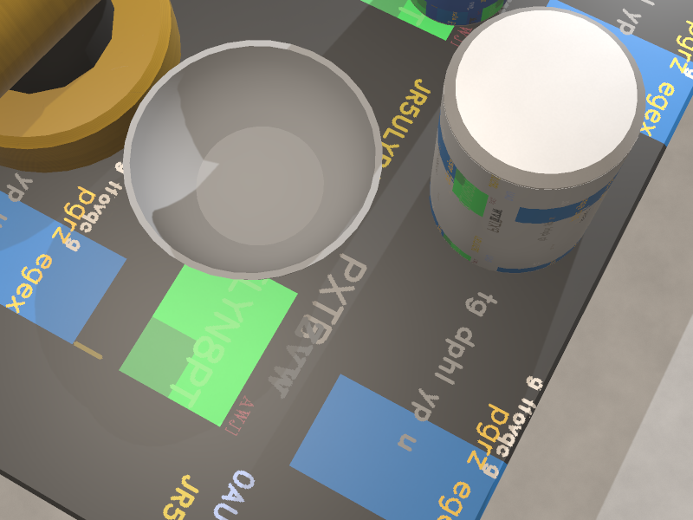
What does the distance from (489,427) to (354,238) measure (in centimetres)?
10.4

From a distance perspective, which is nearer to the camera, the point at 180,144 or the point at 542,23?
the point at 542,23

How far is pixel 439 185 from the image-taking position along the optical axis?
45.8 cm

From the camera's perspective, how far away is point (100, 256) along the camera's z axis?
50.0cm

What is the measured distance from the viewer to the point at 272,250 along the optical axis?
491 mm

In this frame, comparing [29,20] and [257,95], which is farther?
[257,95]

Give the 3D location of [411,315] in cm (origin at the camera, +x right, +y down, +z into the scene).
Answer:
(2.9, 2.4, 48.8)

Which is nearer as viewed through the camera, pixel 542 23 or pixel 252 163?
pixel 542 23

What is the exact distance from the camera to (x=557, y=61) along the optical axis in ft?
1.322

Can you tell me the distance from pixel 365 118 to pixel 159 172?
0.314ft

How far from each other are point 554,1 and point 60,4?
24.2 centimetres

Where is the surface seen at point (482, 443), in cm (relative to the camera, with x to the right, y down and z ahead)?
(5.8, 7.8, 47.0)

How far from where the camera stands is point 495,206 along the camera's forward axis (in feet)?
1.376

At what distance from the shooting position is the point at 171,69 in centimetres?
48.6

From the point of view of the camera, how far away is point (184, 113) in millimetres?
500

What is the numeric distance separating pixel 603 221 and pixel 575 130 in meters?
0.115

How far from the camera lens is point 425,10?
0.526 metres

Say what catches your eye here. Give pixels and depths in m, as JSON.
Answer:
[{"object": "can", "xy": [531, 136], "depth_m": 0.394}]
